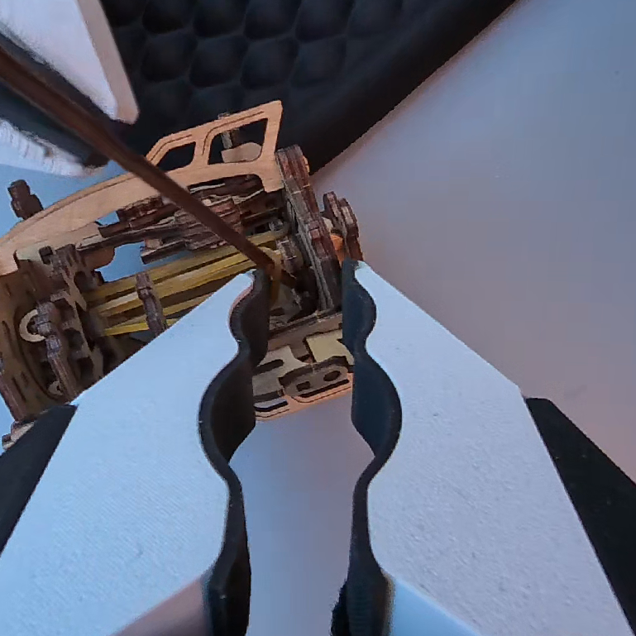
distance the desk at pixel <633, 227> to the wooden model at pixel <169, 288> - 5.7 inches.
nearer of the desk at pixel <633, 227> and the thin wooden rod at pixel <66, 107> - The thin wooden rod.
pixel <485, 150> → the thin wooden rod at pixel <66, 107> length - 6.1 inches.
